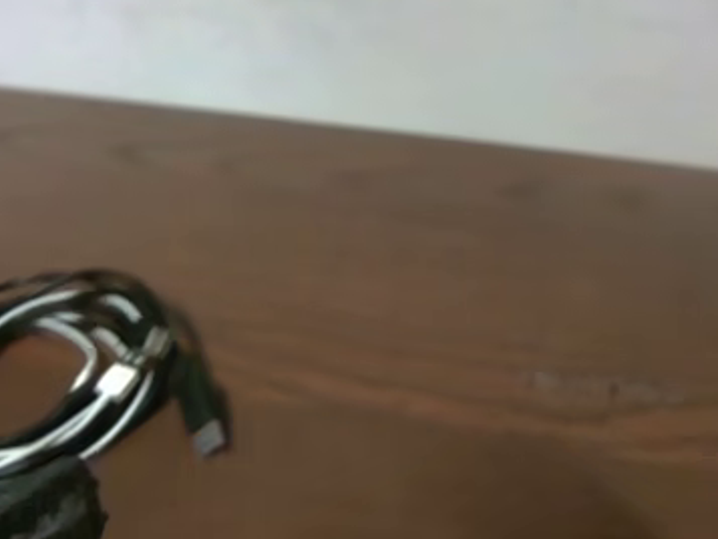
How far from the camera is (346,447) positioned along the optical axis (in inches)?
11.84

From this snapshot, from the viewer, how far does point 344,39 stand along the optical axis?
0.57 meters

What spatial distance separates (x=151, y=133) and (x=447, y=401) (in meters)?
0.40

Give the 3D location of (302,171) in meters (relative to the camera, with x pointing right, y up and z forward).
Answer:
(-0.044, 0.078, 0.536)

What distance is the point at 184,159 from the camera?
550 mm

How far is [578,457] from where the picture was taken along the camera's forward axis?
0.29 metres

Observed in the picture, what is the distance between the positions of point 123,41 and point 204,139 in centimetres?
13.2

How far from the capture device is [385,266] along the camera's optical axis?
0.42 meters

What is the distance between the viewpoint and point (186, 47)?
61.0cm

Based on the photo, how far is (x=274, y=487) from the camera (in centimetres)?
28.2

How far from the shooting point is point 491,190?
515mm

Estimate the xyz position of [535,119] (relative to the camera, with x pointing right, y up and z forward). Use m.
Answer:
(0.158, 0.133, 0.572)

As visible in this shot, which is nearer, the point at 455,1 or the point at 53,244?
the point at 53,244

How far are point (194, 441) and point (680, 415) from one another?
237 millimetres

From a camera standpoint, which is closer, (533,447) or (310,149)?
(533,447)

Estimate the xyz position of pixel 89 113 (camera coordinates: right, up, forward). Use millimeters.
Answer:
(-247, 144, 627)

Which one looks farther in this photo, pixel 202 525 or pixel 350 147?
pixel 350 147

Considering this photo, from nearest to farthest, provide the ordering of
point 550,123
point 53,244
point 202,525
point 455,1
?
point 202,525 < point 53,244 < point 455,1 < point 550,123

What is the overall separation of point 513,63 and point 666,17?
125mm

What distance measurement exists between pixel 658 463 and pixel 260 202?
325 millimetres

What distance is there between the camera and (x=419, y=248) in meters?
0.44

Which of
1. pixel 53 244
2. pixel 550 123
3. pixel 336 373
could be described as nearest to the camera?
pixel 336 373

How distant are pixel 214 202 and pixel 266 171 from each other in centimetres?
6.1
